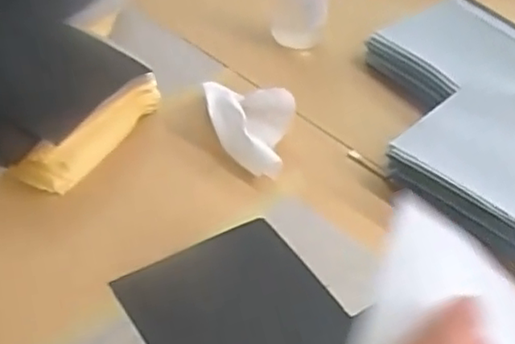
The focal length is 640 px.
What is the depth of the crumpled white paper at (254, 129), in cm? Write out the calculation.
Edge pixels: (258, 88), (258, 177)
Actual size ≈ 8.9 cm
Apparent size = 177 - 88 = 89 px
Distance = focal length · actual size / apparent size = 640 · 8.9 / 89 = 64.0 cm
